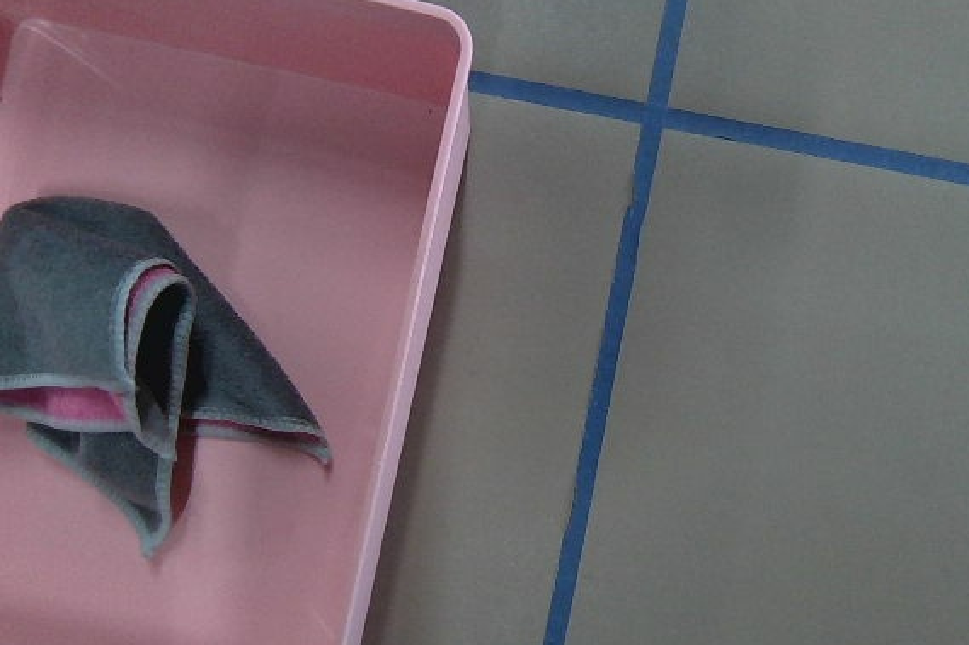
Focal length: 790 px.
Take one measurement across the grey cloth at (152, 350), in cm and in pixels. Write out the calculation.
True size ≈ 11.0 cm
Edge pixels: (41, 445), (220, 293)
Size in the image = √((220 − 41)² + (445 − 293)²) = 235 px
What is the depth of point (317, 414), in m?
0.383
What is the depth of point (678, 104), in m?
0.384
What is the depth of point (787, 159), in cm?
38.5
